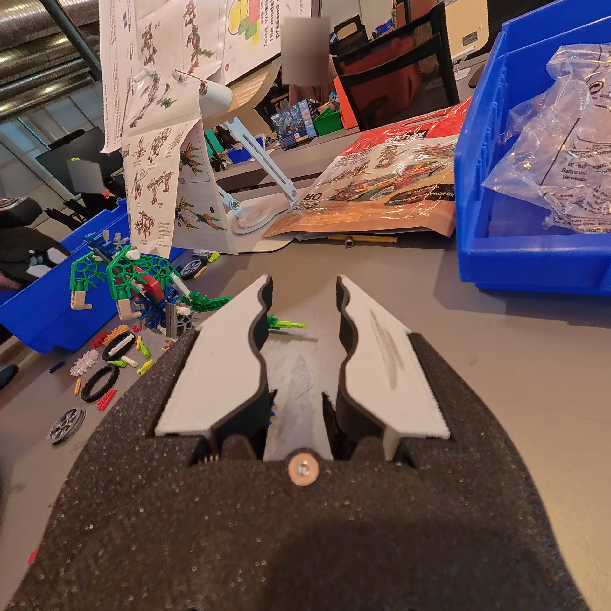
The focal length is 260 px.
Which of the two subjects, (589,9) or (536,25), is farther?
(536,25)

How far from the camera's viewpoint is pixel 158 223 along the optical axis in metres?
0.27

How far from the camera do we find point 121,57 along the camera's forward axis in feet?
1.22

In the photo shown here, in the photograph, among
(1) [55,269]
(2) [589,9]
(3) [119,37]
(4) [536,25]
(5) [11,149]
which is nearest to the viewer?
(2) [589,9]

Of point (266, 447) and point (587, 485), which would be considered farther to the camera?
point (266, 447)

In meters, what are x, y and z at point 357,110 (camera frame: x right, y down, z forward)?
(0.247, -0.925, 1.217)

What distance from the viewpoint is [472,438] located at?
0.201 ft

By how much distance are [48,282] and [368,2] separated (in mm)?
6040

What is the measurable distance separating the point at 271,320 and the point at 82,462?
0.584ft

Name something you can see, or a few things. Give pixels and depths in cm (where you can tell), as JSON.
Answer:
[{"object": "instruction sheet", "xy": [165, 165], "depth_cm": 26.0}, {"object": "green built model", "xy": [132, 281]}, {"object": "clear plastic bag", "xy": [568, 165]}, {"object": "toy packaging bag", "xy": [380, 185], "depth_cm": 34.2}, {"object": "blue bin", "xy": [529, 264], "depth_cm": 14.0}, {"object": "wheel", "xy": [109, 357], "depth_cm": 32.1}]

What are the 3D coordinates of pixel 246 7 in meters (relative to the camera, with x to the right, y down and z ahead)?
(-0.052, -0.264, 0.227)

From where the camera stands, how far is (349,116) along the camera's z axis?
1.60 metres

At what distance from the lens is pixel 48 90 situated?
15.768 ft

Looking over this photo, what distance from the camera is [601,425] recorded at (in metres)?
0.12

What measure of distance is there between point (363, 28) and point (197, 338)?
14.395ft

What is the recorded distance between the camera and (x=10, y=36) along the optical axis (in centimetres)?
324.3

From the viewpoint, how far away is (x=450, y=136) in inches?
14.31

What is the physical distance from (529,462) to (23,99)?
25.739ft
